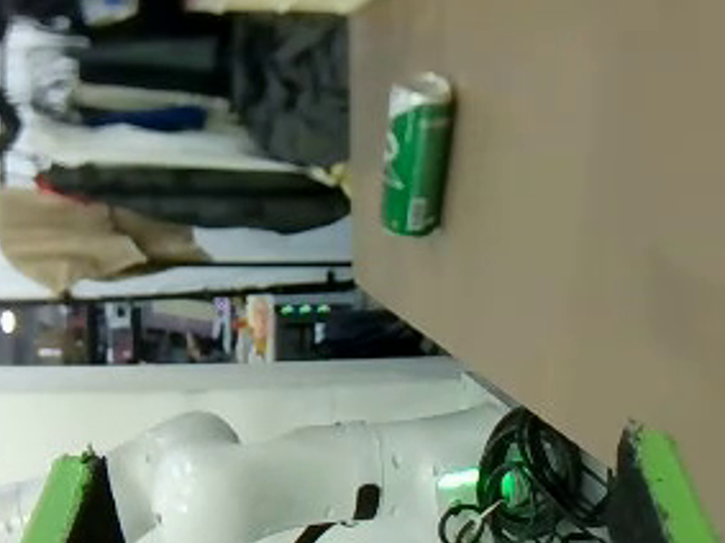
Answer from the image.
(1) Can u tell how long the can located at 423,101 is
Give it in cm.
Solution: ~13.9 cm
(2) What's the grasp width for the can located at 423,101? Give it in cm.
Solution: ~5.3 cm
